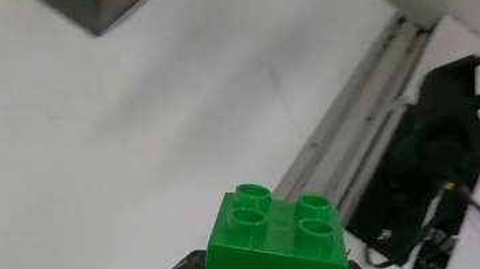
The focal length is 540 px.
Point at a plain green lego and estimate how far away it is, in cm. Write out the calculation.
Pixel: (276, 264)
Edge pixels: (208, 246), (348, 267)
Size in pixels = √((348 − 208)² + (267 − 246)²) = 142 px
Physical size ≈ 3.1 cm
Distance from the camera = focal length × physical size ÷ size in pixels = 540 × 3.1 ÷ 142 = 11.8 cm
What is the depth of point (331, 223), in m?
0.134
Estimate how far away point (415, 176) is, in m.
0.525
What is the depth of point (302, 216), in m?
0.138
